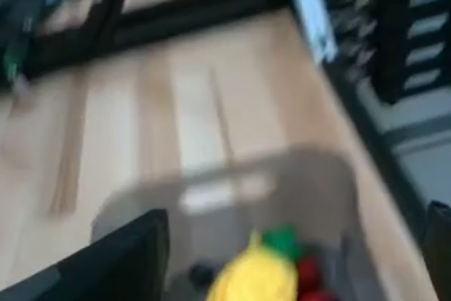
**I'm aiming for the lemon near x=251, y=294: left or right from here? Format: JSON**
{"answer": "left"}

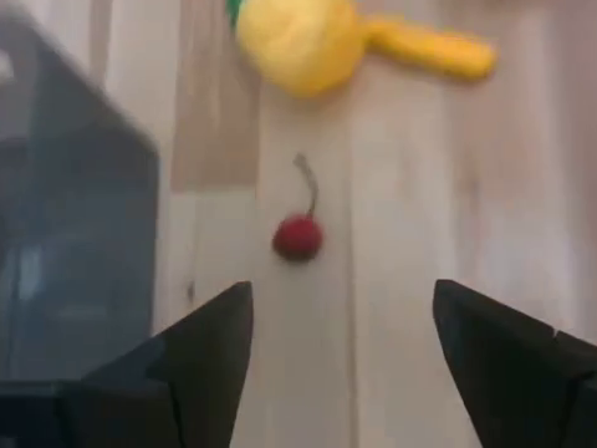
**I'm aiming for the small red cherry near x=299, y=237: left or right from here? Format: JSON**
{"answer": "left"}

